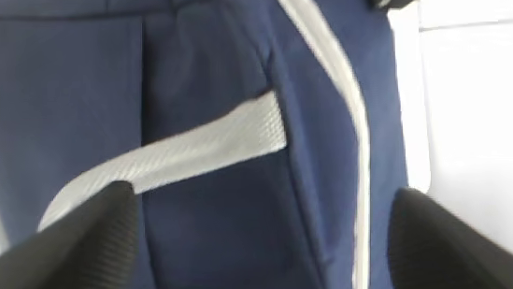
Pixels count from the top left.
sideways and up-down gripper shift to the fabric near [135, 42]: left 6 cm / up 3 cm
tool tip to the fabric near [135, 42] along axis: 10 cm
